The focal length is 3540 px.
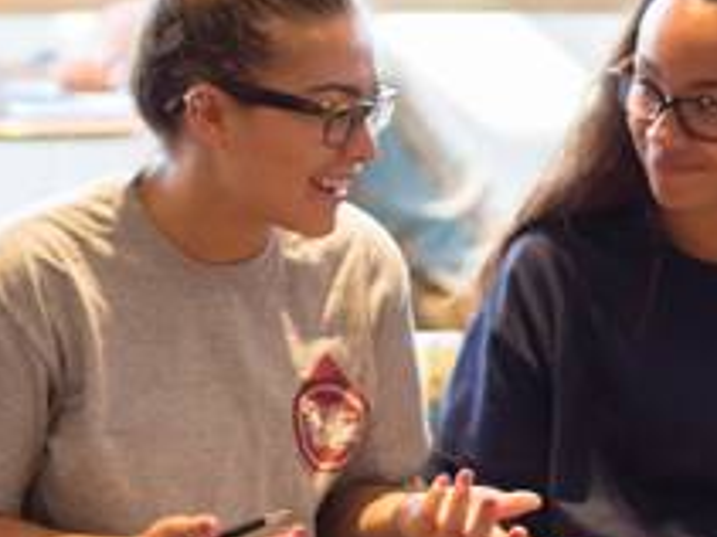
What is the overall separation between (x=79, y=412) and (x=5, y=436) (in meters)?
0.07

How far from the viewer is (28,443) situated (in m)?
2.89

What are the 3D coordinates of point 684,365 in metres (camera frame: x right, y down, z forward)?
(0.29, 0.09, 3.13)

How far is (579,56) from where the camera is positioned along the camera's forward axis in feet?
21.2

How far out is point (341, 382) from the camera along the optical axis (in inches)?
118

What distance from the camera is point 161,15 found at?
2.96 meters

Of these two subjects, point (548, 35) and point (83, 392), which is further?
point (548, 35)

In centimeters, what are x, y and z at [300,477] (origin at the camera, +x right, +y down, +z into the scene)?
(-5, 18, 298)

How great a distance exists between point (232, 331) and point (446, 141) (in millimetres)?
1969

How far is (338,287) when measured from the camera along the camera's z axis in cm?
302

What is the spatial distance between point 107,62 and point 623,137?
7.61 ft

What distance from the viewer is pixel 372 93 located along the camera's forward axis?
9.61 feet

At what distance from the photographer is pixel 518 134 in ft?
21.2

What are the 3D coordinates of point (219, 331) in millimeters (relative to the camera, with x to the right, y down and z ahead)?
(-116, 52, 2952)

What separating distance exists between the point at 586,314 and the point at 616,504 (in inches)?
6.8

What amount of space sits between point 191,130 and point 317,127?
118mm

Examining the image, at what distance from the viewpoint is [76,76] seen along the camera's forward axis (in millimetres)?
5394

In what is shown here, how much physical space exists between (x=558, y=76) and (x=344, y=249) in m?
3.45

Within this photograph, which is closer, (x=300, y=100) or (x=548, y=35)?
(x=300, y=100)

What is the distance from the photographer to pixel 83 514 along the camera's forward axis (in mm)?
2915
